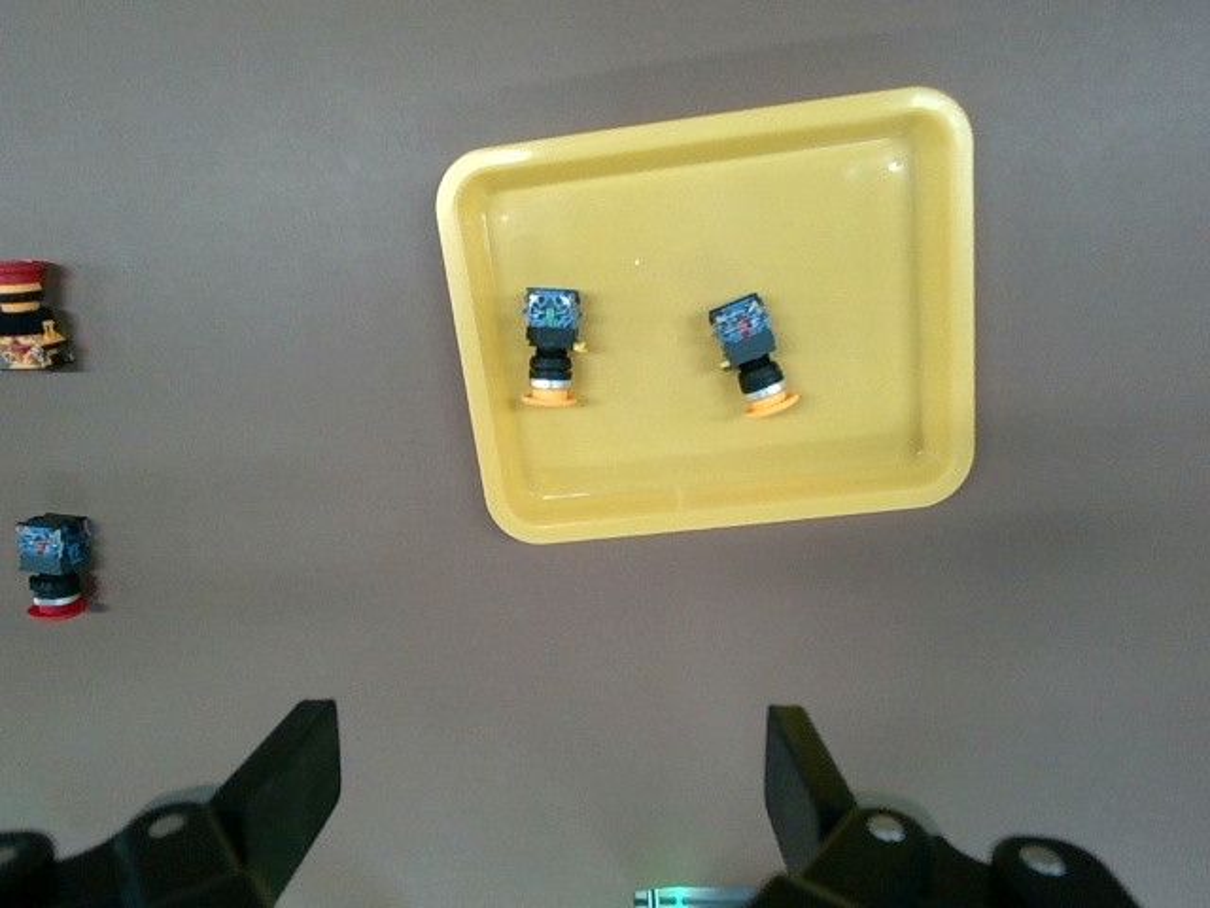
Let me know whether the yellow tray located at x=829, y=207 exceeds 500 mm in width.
No
